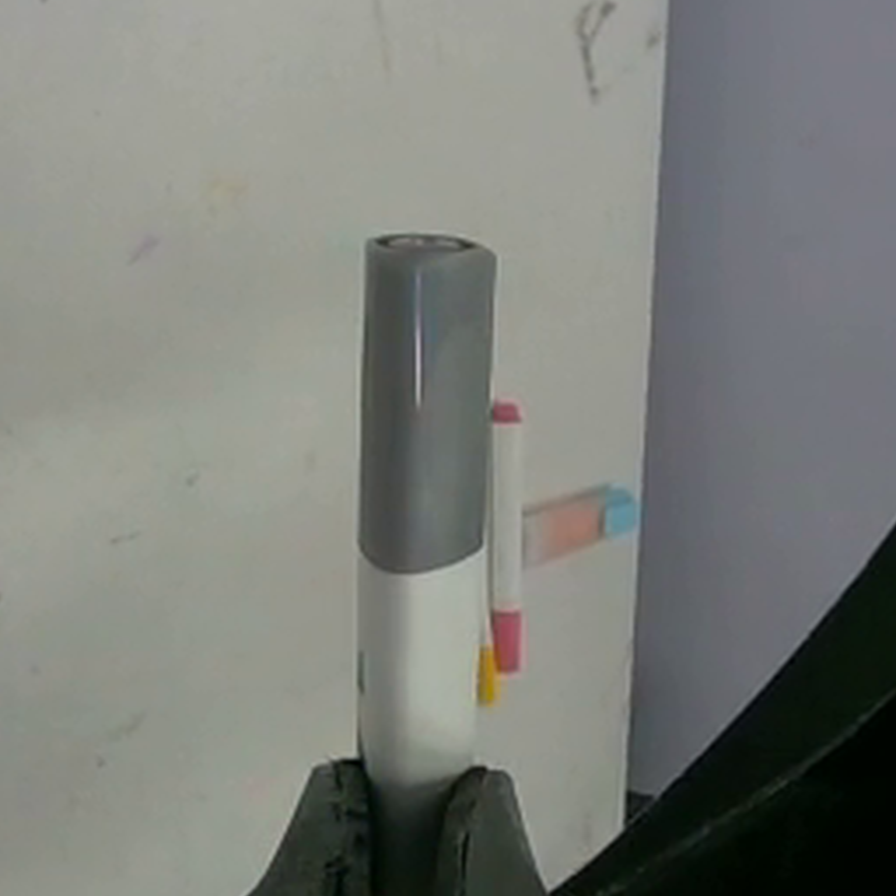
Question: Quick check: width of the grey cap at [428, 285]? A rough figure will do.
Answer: 1 centimeter

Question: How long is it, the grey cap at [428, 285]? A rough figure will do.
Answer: 3 centimeters

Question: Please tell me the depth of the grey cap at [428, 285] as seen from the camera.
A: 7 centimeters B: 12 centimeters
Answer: B

